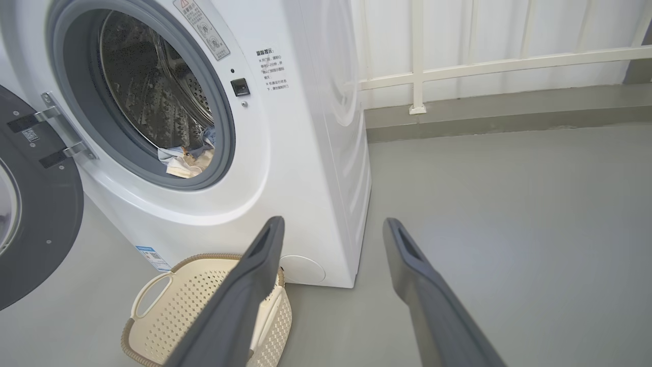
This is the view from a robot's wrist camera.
Input: Quick one: the spot at [410, 47] or the spot at [148, 206], which is farther out from the camera?
Output: The spot at [410, 47].
Input: Report the depth value at the spot at [422, 95].
Output: ~98.3 cm.
Input: Looking at this photo, what's the depth of the spot at [522, 266]?
Output: ~49.5 cm.
Input: Taking 200 cm as the threshold, is the spot at [430, 143] beyond it from the camera? True or false?
Output: False.
Input: dist the spot at [478, 161] to the spot at [430, 143]?
Output: ~20.5 cm.
Input: What's the depth to the spot at [478, 161]?
Output: ~82.9 cm.
Input: Work out how far the spot at [479, 135] is from the camera's viewpoint.
Output: ~96.7 cm.
